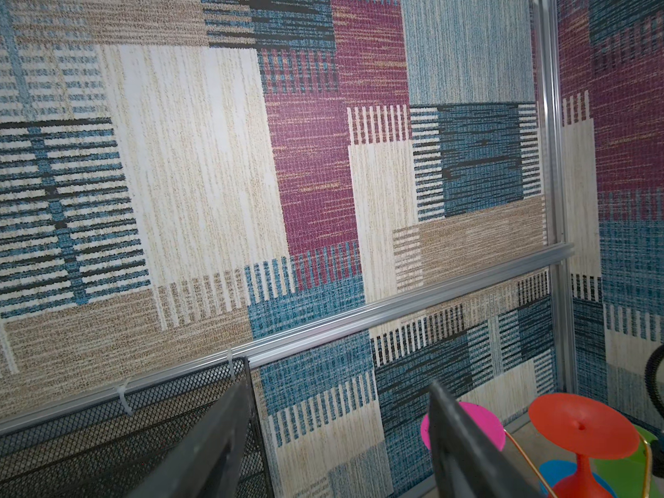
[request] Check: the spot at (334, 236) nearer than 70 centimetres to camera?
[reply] Yes
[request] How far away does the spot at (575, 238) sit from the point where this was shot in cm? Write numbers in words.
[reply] Sixty-nine centimetres
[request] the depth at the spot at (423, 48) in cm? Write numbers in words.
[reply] Fifty-three centimetres
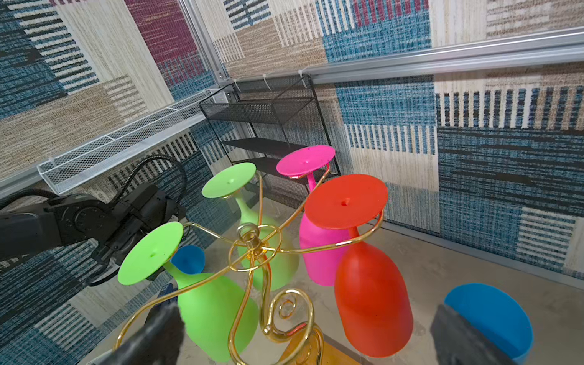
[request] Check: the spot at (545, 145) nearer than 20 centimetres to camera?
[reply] No
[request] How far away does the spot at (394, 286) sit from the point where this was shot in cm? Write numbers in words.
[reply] Twenty-five centimetres
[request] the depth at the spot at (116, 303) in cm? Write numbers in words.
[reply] Seventy-seven centimetres
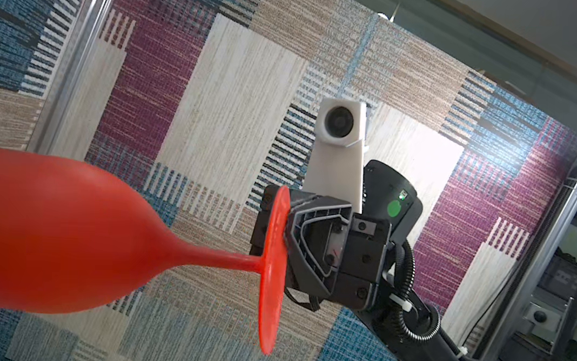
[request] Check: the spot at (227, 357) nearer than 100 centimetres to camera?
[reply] Yes
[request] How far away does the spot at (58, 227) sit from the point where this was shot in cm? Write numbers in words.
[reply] Sixteen centimetres
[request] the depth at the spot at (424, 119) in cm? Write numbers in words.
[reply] Seventy-seven centimetres
